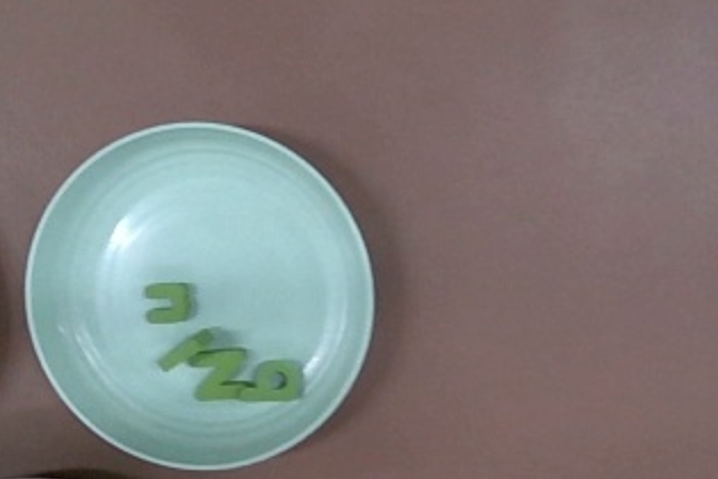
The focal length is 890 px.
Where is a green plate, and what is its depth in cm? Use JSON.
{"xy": [213, 208], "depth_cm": 51.5}
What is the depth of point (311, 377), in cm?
52.2
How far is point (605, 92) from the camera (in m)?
0.510
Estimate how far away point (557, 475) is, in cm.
53.5
